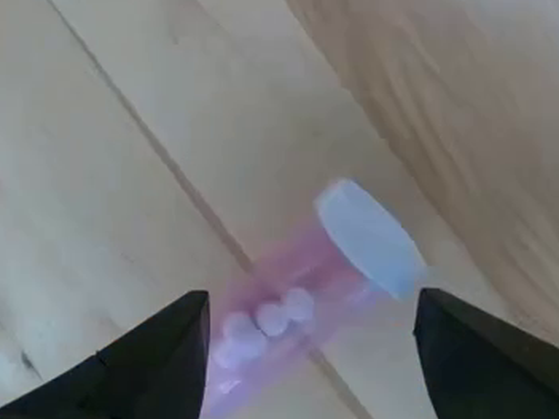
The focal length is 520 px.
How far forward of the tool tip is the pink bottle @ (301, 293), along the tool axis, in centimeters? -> 1.8 cm
